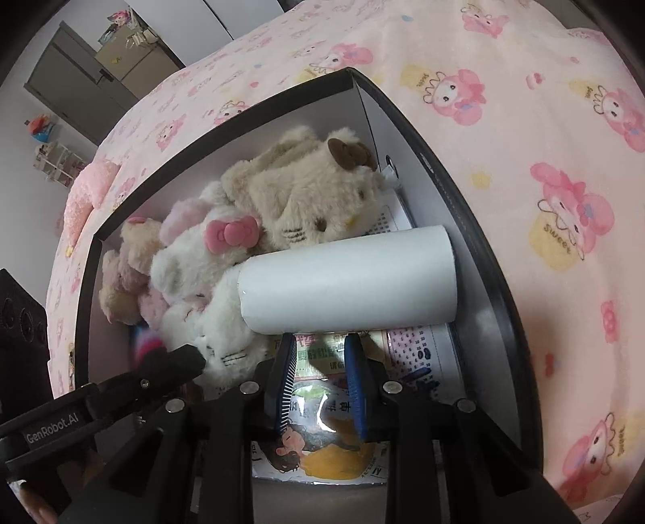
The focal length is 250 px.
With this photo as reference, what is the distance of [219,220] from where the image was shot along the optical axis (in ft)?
0.430

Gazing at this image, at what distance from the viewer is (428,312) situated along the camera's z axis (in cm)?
9.6

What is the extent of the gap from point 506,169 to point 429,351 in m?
0.153

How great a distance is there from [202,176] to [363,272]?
154 millimetres

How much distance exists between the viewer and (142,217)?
183 mm

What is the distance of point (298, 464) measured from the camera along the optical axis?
0.114 metres

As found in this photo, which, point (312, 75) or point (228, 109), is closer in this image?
point (312, 75)

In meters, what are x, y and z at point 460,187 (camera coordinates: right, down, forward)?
(0.104, -0.065, 0.153)

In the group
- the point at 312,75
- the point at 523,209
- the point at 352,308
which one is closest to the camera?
the point at 352,308

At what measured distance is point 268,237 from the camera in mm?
133

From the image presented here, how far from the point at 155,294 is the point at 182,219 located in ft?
0.265

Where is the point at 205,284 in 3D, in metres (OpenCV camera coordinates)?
(-0.065, 0.005, 0.132)

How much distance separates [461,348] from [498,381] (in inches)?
1.78

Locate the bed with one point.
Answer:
(524, 121)

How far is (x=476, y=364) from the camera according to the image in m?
0.090

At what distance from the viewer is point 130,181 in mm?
393

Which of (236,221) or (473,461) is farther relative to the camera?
(236,221)

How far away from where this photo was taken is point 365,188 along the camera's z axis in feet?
0.400
